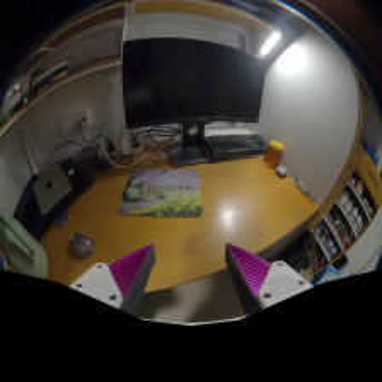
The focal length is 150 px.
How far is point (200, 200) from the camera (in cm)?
47.9
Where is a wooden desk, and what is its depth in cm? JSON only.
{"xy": [239, 205], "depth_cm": 47.7}
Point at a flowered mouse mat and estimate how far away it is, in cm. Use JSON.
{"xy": [164, 192], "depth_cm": 49.4}
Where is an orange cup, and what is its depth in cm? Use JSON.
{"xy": [275, 154], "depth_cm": 60.7}
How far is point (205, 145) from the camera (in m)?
0.66
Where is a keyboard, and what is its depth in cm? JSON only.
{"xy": [234, 149], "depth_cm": 63.8}
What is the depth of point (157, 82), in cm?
36.5
